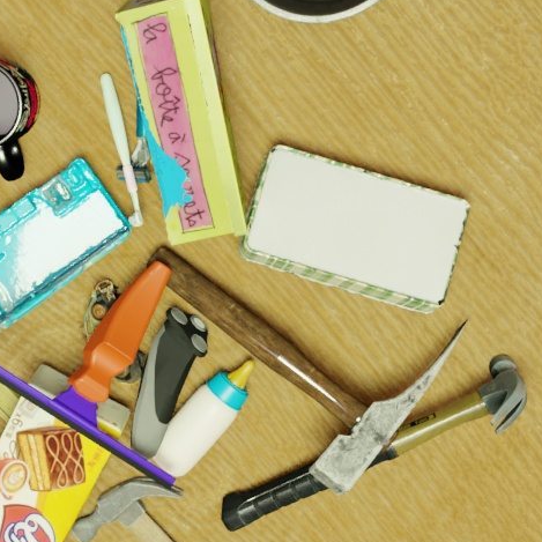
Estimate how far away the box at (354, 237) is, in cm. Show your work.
Opposite edges: (250, 199), (455, 261)
True size: about 20.8 cm
Apparent size = sqrt((455 - 250)^2 + (261 - 199)^2) = 214 px
Focal length: about 1060 px
Distance = focal length * true size / apparent size = 1060 * 20.8 / 214 = 103.0 cm
